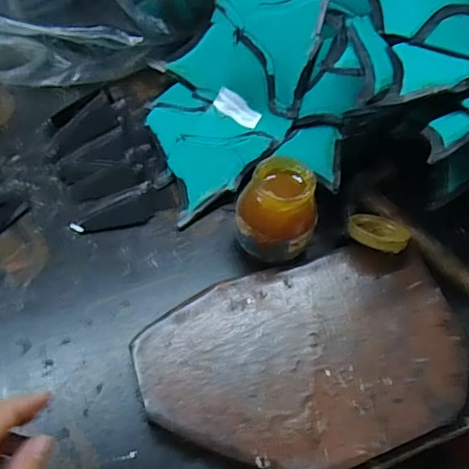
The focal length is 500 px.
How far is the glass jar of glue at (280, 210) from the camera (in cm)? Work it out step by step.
Opposite edges: (276, 156), (276, 264)
True size ≈ 9.5 cm
Size in the image = 264 - 156 = 108 px
Distance from the camera = focal length × true size / size in the image = 500 × 9.5 / 108 = 44.0 cm
